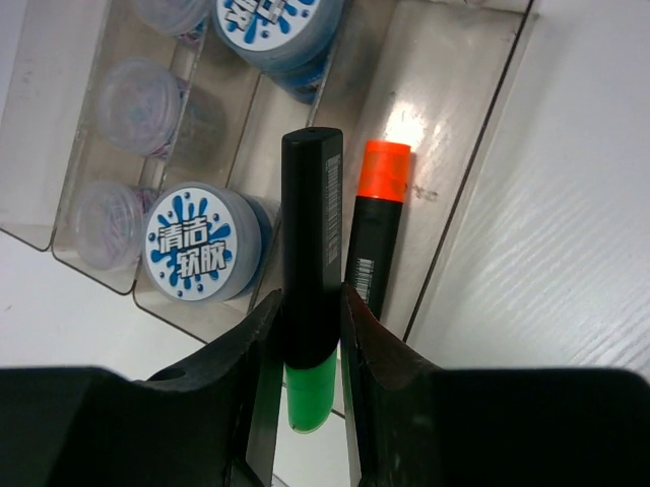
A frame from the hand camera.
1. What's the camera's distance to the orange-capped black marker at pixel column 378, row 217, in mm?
223
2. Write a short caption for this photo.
A black gripper holds a marker above a clear divided organizer of small tubs.
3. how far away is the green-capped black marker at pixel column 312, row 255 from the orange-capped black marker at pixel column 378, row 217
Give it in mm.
112
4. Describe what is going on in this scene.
A black gripper is holding a black marker with a green end over a clear plastic organizer on a white surface. Another black marker, with an orange end, lies in one compartment. The other compartments hold small clear tubs and larger tubs with blue and white labels.
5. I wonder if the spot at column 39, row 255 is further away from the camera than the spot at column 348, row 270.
Yes
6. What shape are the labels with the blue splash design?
They are round.
